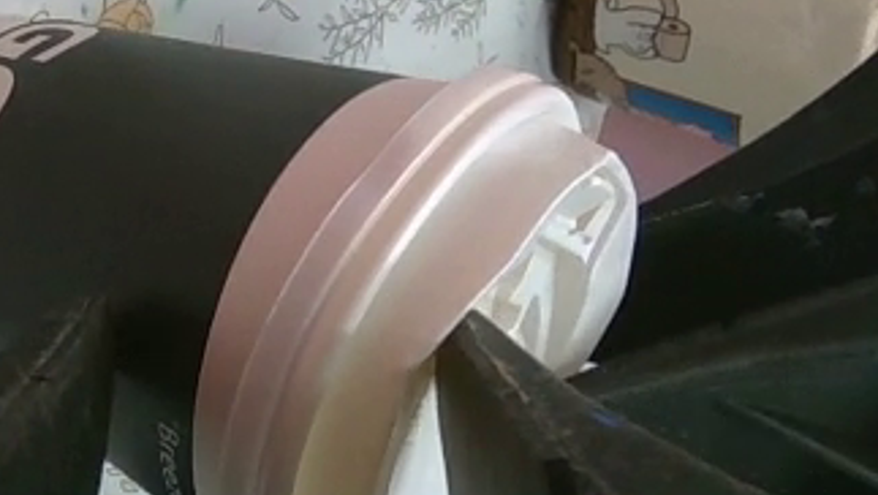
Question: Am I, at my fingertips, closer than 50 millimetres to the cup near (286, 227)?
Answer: yes

